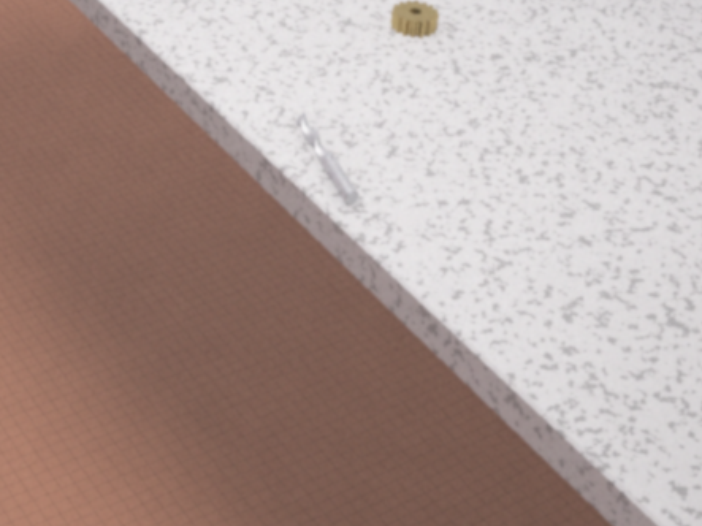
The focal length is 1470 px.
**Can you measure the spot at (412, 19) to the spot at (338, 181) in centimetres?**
22.7cm

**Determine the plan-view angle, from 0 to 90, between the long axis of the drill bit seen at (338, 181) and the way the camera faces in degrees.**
25 deg

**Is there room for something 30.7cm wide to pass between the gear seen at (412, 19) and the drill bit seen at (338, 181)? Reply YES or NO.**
NO

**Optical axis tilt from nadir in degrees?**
52 deg

